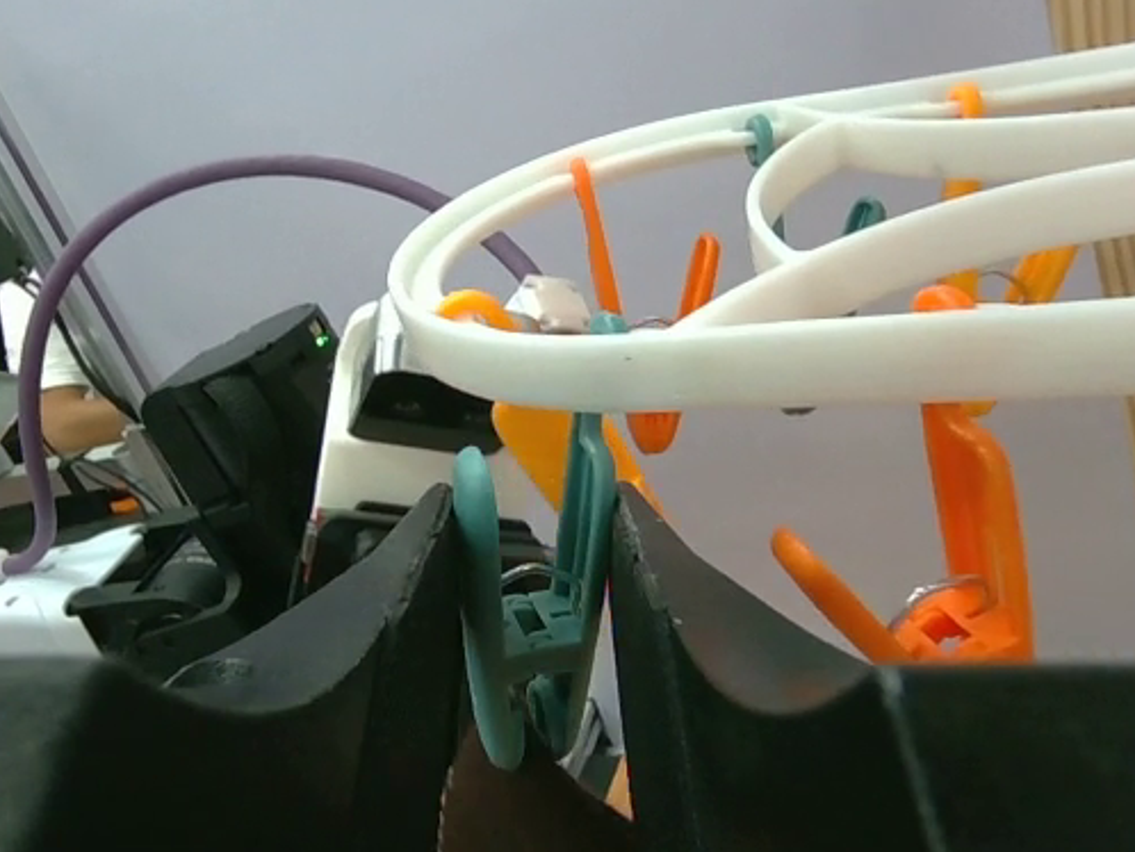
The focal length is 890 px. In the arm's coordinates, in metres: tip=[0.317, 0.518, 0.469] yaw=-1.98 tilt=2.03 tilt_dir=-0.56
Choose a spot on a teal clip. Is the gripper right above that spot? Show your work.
Teal clip: pixel (536, 636)
Where the gripper would land: (537, 508)
Gap right in the picture ≈ -0.003 m
Gap up in the picture ≈ -0.018 m
Picture right, in the arm's axes = (cos(yaw), sin(yaw)) = (cos(-1.98), sin(-1.98)) = (-0.398, -0.917)
Picture up, in the arm's axes = (-sin(yaw), cos(yaw)) = (0.917, -0.398)
Move = gap right * picture right + gap up * picture up = -0.003 * (-0.398, -0.917) + (-0.018) * (0.917, -0.398) = (-0.015, 0.010) m
Goal = tip + move = (0.317, 0.518) + (-0.015, 0.010) = (0.302, 0.528) m
Distance to move = sqrt((-0.015)^2 + 0.010^2) = 0.018 m
Lined up (within 0.02 m)? 0.018 < 0.02, so yes
